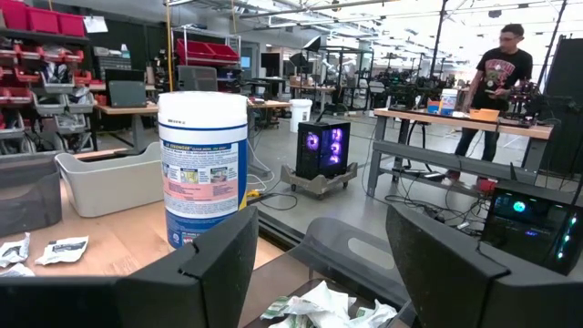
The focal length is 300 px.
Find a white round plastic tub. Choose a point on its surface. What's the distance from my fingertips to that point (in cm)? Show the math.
Where the fingertips would meet: at (320, 215), depth ≈ 10.9 cm
White round plastic tub: at (202, 168), depth ≈ 35.4 cm
Forward = object depth - fingertip depth = 35.4 - 10.9 = 24.5 cm
Right of the fingertips ≈ -11.8 cm
Down from the fingertips ≈ -1.6 cm
Distance = sqrt(forward^2 + right^2 + down^2) = sqrt(24.5^2 + (-11.8)^2 + (-1.6)^2) = 27.2 cm
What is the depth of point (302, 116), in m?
4.33
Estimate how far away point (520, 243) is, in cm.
169.9
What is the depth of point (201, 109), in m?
0.34
